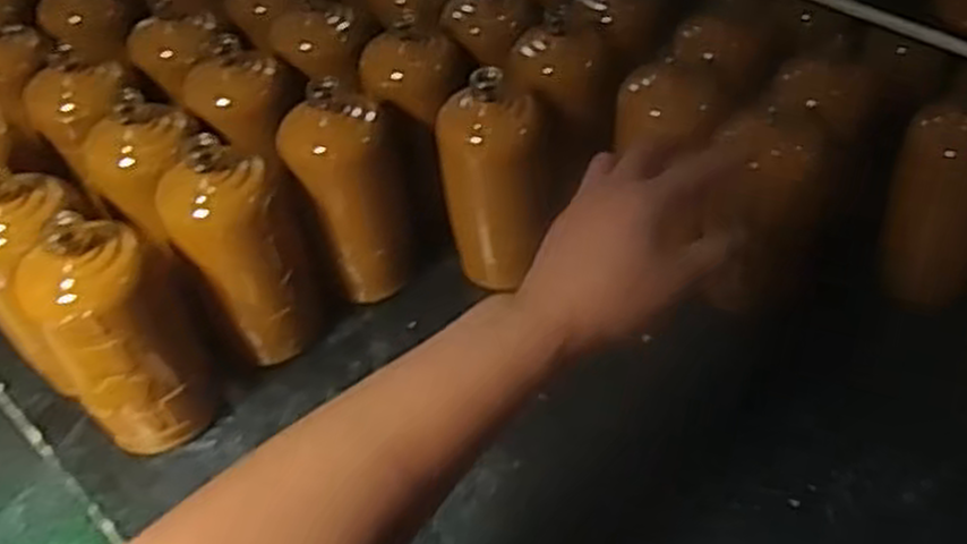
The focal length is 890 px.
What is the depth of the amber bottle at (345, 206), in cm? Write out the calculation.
Edges: (308, 88), (402, 286)
Real span ≈ 17.8 cm
Span in pixels = √((402 - 308)² + (286 - 88)²) = 219 px
Depth = focal length · real span / span in pixels = 890 · 17.8 / 219 = 72.3 cm
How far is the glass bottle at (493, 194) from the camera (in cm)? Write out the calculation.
Edges: (482, 69), (513, 289)
Real span ≈ 18.2 cm
Span in pixels = √((513 - 482)² + (289 - 69)²) = 222 px
Depth = focal length · real span / span in pixels = 890 · 18.2 / 222 = 73.0 cm
